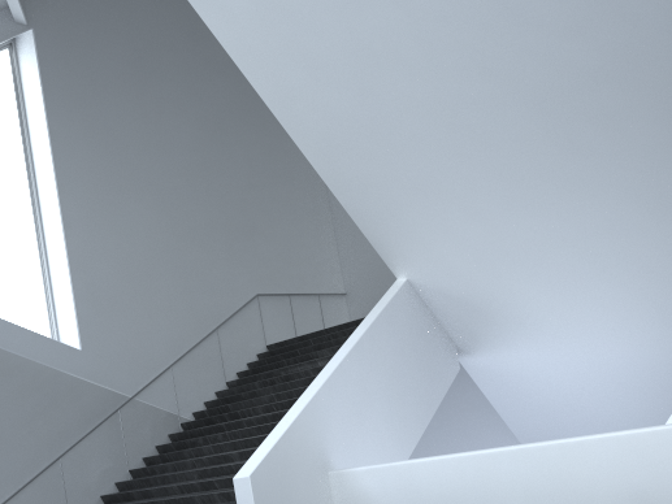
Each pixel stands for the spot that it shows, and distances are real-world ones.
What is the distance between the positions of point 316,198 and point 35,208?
8152 mm

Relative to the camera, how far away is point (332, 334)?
72.5ft

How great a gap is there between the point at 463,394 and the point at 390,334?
310 inches

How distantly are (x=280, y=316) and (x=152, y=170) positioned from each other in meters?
4.44

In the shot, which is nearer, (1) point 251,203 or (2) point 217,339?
(2) point 217,339

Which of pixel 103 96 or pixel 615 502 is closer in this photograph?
pixel 615 502

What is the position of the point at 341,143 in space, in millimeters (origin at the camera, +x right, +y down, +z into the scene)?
(72, -1445, 15424)

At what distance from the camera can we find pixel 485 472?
40.2ft

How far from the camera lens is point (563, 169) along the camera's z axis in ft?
43.7

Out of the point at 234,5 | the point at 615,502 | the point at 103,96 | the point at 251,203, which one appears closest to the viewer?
the point at 615,502

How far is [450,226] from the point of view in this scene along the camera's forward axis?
15.9m

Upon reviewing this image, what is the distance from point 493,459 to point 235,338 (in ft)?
39.4

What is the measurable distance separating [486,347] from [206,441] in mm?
5073

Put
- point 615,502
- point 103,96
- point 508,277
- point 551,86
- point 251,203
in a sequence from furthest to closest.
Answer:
point 251,203, point 103,96, point 508,277, point 551,86, point 615,502

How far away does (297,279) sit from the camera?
25.8m

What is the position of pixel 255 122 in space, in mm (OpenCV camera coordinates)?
(-1794, -2882, 25872)

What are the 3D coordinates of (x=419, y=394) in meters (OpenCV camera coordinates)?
(1.27, 2.17, 17.48)

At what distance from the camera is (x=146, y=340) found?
21417 mm

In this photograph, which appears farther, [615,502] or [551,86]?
[551,86]

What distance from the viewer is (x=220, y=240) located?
78.3 ft

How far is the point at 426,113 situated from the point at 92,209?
9.21 meters

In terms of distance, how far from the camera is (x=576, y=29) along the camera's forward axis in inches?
439

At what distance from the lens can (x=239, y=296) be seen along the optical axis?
24.0m
